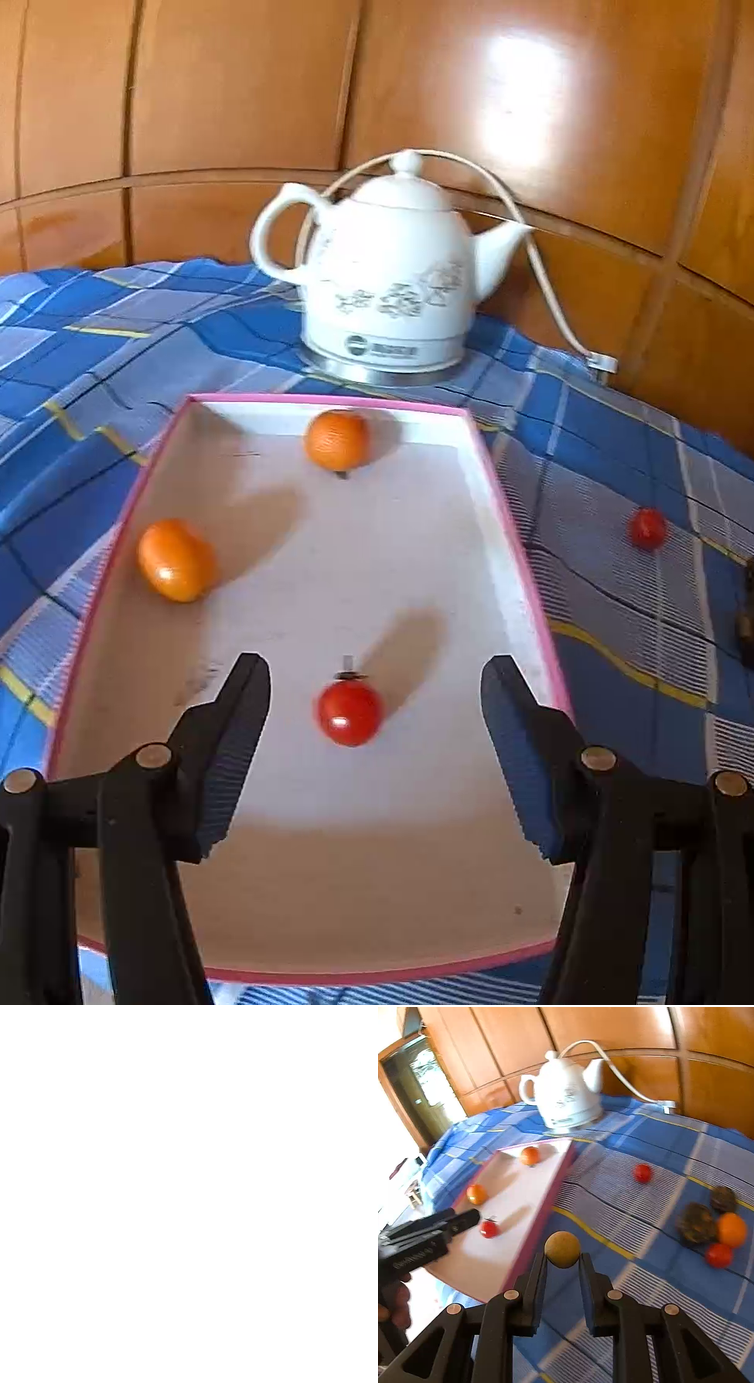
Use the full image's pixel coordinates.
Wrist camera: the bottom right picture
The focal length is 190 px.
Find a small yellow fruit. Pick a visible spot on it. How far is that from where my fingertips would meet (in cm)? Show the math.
Where the fingertips would meet: pixel (564, 1259), depth ≈ 12.9 cm
Small yellow fruit: pixel (562, 1249), depth ≈ 11.6 cm
Ahead = object depth − fingertip depth = 11.6 − 12.9 = -1.3 cm
Right of the fingertips ≈ -0.1 cm
Down from the fingertips ≈ -1.1 cm
Distance = √(ahead² + right² + down²) = √((-1.3)² + (-0.1)² + (-1.1)²) = 1.7 cm
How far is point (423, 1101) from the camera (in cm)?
273.2
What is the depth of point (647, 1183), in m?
0.251
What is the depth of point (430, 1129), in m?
3.134
